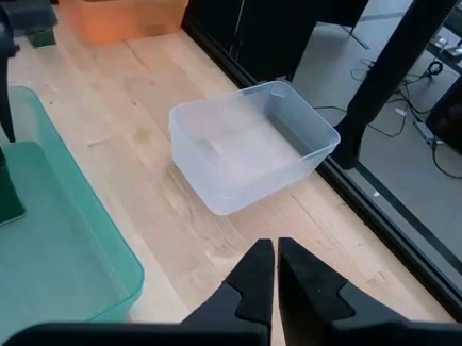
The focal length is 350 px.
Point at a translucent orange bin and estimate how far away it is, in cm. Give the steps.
Position in the image: (106, 19)
Endpoints: (67, 20), (181, 20)
Size in the image = 181 − 67 = 114 px
Real size ≈ 17.7 cm
Depth = focal length × real size ÷ size in the image = 350 × 17.7 ÷ 114 = 54.3 cm
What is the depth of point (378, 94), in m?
1.52
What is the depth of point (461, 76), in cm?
209.8
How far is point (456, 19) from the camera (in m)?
2.13
